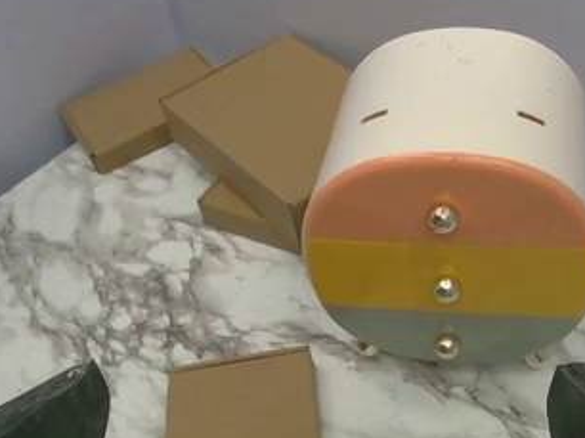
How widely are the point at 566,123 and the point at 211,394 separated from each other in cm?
37.7

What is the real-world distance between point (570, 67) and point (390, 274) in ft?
0.756

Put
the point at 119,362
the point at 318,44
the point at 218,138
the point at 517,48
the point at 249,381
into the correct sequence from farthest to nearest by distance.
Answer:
the point at 318,44 > the point at 218,138 > the point at 119,362 > the point at 249,381 > the point at 517,48

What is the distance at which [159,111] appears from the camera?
98.8 cm

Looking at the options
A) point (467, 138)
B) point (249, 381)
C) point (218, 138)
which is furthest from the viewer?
point (218, 138)

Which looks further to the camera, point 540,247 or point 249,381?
point 249,381

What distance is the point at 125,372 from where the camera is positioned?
2.443 feet

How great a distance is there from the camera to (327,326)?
73.8 cm

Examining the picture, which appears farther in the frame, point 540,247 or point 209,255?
point 209,255

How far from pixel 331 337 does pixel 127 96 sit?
1.563 feet

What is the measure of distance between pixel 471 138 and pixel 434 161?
32 millimetres

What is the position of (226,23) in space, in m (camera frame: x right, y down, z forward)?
(-0.085, -0.257, 1.036)

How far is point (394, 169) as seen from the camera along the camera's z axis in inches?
20.34

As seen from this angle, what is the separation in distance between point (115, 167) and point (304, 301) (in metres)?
0.342

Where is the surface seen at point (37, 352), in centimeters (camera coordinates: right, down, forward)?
(-25.9, 13.8, 78.4)

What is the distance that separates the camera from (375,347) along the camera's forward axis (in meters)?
0.668

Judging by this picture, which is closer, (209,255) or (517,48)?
(517,48)

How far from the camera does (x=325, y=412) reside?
2.196ft

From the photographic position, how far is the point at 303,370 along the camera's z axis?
26.31 inches

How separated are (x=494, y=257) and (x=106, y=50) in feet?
2.296

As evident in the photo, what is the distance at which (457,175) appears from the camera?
19.92 inches

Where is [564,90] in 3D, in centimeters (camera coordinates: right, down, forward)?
(21.4, -10.1, 58.4)

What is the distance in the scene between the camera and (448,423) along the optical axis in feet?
2.093
